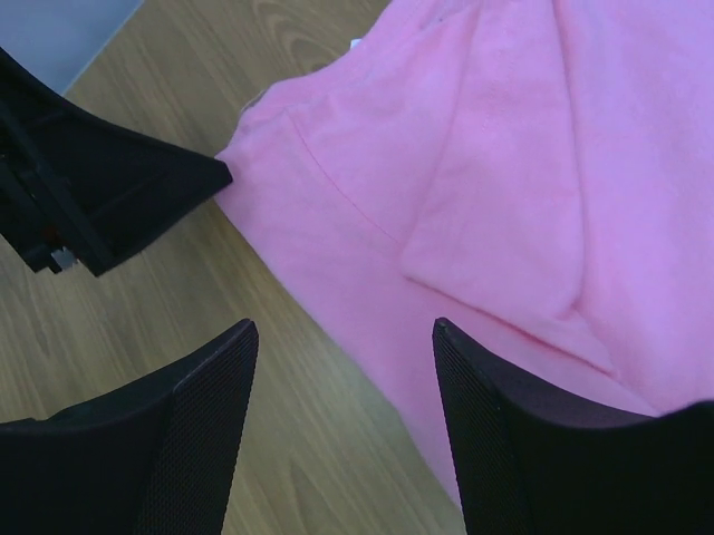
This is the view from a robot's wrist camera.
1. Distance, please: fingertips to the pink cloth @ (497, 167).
11.5 cm.
